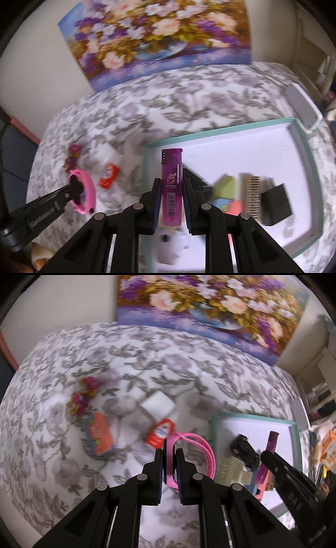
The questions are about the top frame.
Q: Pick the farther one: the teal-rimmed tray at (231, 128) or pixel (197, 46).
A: pixel (197, 46)
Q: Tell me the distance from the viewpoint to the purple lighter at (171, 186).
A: approx. 4.6in
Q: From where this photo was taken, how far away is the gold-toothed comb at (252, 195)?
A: approx. 5.5in
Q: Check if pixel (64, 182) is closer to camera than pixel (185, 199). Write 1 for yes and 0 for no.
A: 0
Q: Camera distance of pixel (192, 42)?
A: approx. 10.6in
